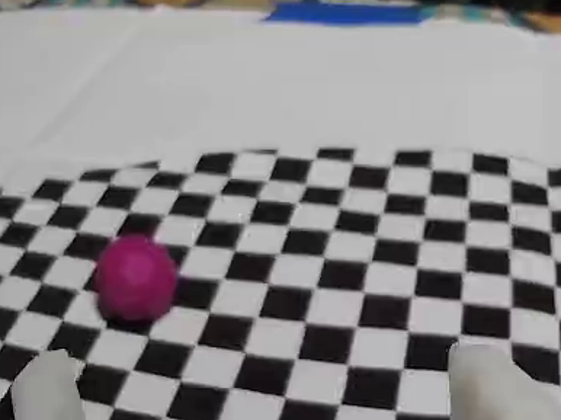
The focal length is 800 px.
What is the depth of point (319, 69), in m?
0.499
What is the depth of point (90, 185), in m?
0.388
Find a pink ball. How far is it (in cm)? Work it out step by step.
Position in the image: (134, 275)
Edges: (135, 234), (135, 324)
Size in pixels = 324 − 234 = 90 px
True size ≈ 3.6 cm
Distance = focal length × true size ÷ size in pixels = 800 × 3.6 ÷ 90 = 32.0 cm
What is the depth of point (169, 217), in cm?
36.8
